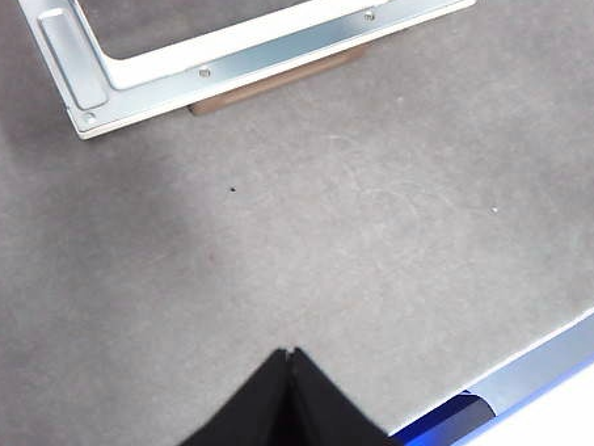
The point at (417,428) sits 14 inches from the camera.
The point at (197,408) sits 13 inches from the camera.
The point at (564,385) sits 15 inches from the camera.
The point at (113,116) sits 14 inches from the camera.
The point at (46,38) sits 14 inches from the camera.
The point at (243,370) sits 14 inches from the camera.
